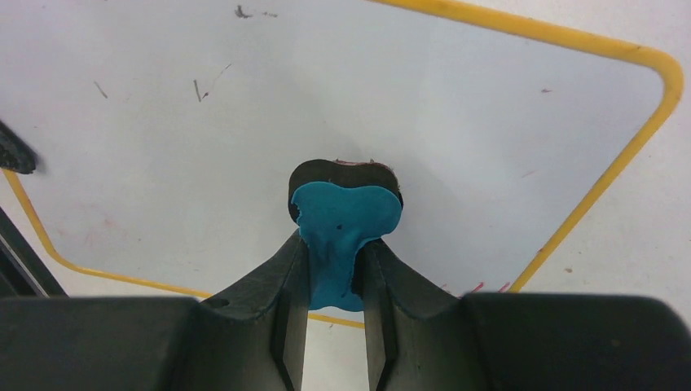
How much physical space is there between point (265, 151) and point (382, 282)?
203 millimetres

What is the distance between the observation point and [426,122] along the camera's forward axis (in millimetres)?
260

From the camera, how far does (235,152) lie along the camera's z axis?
0.898 ft

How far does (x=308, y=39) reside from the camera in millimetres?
264

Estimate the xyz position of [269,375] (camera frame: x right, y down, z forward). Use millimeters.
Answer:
(-13, 33, 64)

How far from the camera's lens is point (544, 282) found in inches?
10.20

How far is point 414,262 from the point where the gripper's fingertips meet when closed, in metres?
0.135

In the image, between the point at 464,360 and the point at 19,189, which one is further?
the point at 19,189

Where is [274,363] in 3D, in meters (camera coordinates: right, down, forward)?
(-0.013, 0.032, 0.068)

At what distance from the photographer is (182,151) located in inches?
10.92

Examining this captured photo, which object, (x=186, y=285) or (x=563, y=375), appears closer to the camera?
(x=563, y=375)

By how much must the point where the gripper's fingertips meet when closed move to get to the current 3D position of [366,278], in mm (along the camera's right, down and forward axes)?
(11, 10, -31)

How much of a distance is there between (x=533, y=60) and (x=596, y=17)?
0.051 metres

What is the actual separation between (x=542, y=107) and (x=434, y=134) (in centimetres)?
7.8

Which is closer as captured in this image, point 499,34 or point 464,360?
point 464,360

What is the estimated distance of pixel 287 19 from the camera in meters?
0.264

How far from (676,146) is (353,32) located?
0.243 metres

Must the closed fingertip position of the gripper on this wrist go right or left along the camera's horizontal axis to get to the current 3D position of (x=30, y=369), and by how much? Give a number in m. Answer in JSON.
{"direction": "left", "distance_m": 0.023}

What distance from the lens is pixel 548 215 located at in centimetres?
25.6

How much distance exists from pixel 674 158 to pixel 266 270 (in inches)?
11.75

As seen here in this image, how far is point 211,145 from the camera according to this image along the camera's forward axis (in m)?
0.275

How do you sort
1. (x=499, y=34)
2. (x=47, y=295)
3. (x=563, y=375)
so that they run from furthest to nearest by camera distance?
1. (x=47, y=295)
2. (x=499, y=34)
3. (x=563, y=375)

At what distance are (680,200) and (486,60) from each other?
170 millimetres

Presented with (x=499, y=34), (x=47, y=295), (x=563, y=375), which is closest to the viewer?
(x=563, y=375)

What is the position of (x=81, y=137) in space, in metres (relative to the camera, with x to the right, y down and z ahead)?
(-0.212, -0.047, 0.284)

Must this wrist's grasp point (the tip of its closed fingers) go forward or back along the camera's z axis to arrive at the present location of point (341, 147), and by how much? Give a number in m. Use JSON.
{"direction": "forward", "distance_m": 0.117}

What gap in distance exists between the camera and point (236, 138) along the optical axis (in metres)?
0.273
